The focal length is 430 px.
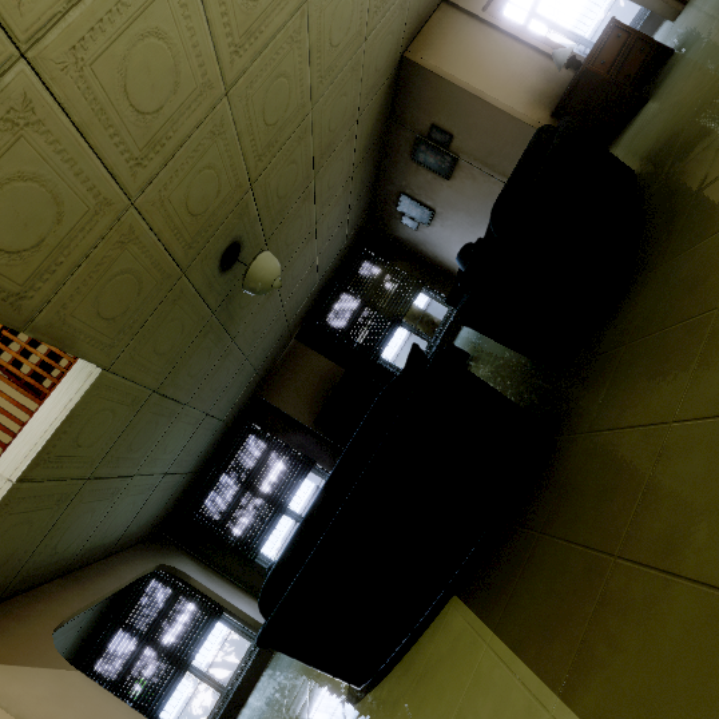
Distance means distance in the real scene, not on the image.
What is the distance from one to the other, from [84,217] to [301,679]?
15.2 ft

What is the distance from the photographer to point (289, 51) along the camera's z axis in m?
3.28

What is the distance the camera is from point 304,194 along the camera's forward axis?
5057mm

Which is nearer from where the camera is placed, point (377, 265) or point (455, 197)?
point (455, 197)

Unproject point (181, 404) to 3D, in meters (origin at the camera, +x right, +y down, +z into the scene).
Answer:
(-2.16, 0.54, 5.12)

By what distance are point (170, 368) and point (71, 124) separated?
105 inches

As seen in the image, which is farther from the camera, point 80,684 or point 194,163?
point 80,684

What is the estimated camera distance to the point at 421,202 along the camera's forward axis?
25.3ft

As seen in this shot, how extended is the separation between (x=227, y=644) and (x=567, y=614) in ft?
47.3

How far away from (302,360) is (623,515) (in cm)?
724

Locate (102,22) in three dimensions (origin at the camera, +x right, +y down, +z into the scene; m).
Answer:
(-1.14, -1.50, 1.90)

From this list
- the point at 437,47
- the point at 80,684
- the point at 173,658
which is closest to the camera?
the point at 80,684

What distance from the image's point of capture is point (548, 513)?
6.15ft

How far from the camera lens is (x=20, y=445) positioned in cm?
311

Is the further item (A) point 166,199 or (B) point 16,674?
(B) point 16,674

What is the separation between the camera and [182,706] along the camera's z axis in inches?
480

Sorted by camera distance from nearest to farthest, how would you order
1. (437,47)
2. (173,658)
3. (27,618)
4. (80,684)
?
(80,684), (27,618), (437,47), (173,658)

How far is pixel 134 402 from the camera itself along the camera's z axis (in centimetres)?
405

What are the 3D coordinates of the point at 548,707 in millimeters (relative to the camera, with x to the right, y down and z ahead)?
(562, 1038, 1271)

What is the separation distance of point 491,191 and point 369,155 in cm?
194

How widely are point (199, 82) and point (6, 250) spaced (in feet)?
4.89

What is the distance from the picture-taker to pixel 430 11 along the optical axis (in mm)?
5589

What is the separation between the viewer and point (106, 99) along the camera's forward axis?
2.11 meters
